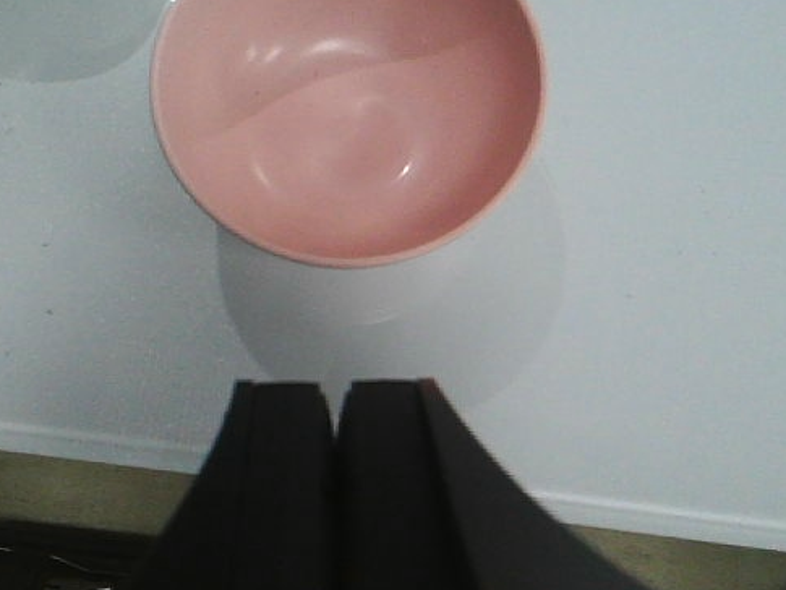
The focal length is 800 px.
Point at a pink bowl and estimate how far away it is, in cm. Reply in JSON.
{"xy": [349, 83], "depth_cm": 32.5}
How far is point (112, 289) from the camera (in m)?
0.314
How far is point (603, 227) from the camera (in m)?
0.316
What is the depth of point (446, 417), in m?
0.097
